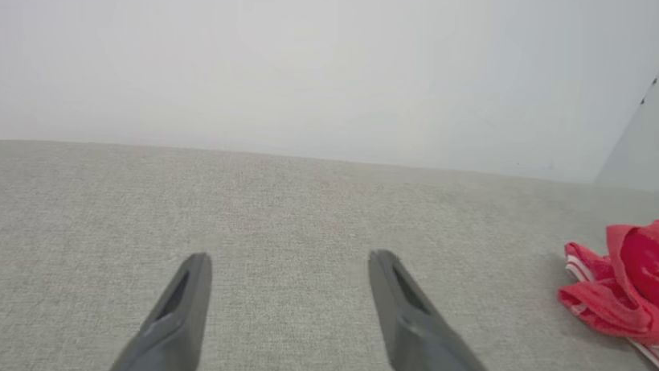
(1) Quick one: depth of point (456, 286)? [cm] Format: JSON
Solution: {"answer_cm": 28.1}
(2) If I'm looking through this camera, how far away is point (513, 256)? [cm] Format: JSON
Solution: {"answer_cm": 32.6}
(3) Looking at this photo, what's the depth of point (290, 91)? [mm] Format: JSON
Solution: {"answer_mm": 578}
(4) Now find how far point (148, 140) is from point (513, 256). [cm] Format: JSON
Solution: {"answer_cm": 49.2}
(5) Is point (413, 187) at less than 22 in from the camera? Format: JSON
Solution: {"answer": true}
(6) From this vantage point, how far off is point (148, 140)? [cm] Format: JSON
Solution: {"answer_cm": 56.5}
